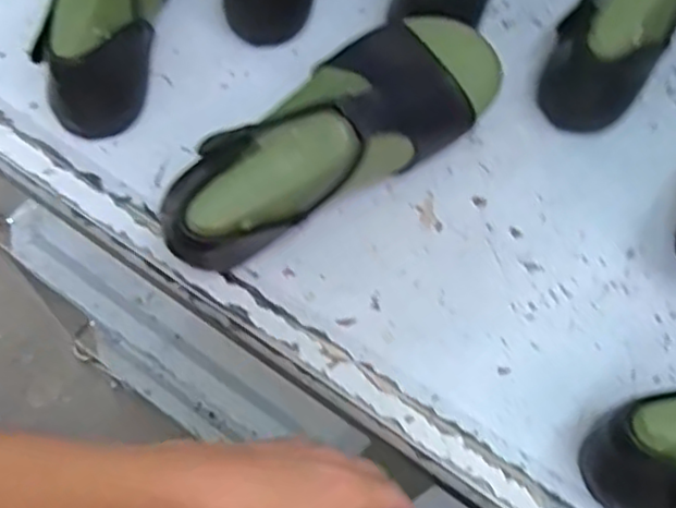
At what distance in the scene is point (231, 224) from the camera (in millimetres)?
399

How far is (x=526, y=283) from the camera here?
0.462m

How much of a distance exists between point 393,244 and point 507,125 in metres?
0.118

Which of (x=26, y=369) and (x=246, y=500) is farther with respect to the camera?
(x=26, y=369)

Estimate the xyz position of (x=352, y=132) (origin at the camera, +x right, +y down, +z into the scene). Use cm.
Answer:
(0.7, -6.3, 40.9)

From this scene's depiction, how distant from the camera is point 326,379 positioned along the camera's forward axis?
42.5cm

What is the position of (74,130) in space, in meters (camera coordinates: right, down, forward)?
(-0.172, -0.079, 0.498)

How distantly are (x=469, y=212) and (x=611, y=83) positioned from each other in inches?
4.89

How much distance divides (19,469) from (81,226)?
167 millimetres

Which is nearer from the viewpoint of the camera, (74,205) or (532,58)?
(74,205)

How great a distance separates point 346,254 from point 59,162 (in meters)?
0.196

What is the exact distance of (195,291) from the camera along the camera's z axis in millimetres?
452

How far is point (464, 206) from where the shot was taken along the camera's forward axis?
49.1 centimetres

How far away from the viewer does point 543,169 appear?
1.652ft

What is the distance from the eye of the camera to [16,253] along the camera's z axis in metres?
0.776

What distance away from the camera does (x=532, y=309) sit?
1.488ft

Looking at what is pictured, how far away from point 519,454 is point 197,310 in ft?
0.686

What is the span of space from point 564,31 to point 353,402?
0.917 ft

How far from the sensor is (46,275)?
2.510ft

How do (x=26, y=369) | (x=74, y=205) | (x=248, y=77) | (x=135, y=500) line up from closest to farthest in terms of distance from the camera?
(x=135, y=500) → (x=74, y=205) → (x=248, y=77) → (x=26, y=369)

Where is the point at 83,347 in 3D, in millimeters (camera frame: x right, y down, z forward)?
(-362, 134, 1043)

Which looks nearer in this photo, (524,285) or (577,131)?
(524,285)

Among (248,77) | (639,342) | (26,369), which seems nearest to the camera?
(639,342)
